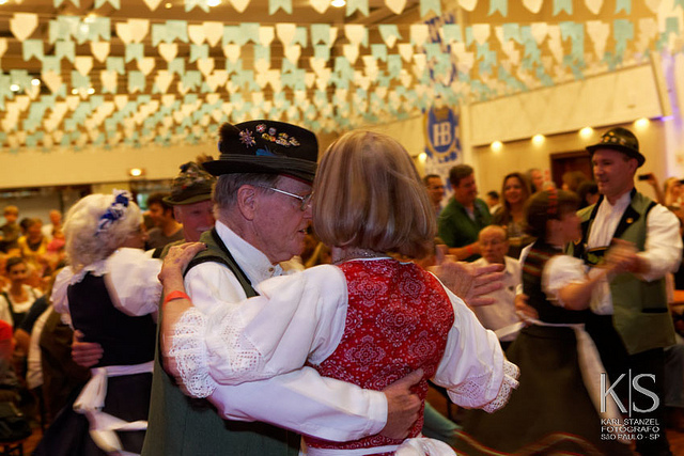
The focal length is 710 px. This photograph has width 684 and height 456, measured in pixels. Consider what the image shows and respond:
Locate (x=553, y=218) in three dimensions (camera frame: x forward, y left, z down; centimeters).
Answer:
(305, -91, -4)

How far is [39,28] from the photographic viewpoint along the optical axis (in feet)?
42.8

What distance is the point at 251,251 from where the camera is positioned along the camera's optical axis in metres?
1.63

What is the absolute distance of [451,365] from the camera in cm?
147

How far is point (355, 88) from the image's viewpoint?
1369cm

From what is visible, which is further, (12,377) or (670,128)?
(670,128)

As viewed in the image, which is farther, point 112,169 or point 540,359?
point 112,169

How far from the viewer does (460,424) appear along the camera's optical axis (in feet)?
8.52

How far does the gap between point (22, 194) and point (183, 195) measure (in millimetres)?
17561

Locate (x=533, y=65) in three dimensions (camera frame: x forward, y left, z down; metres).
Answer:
(10.67, -2.90, -2.45)

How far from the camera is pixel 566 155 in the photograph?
11633mm

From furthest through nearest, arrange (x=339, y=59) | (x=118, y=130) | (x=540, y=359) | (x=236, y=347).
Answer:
(x=118, y=130), (x=339, y=59), (x=540, y=359), (x=236, y=347)

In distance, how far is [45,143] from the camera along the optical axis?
1481cm

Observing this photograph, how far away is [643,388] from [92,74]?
14.5 m

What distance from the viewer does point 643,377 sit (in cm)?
320

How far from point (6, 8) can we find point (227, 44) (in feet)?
18.0

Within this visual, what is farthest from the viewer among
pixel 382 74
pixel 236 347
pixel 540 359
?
pixel 382 74

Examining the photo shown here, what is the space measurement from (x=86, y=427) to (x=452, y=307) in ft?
4.91

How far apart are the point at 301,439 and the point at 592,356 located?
1.67 m

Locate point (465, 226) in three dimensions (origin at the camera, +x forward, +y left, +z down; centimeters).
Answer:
(511, -89, -1)

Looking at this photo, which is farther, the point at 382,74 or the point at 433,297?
the point at 382,74

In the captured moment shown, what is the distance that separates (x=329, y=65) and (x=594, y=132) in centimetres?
782

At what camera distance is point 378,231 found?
128cm
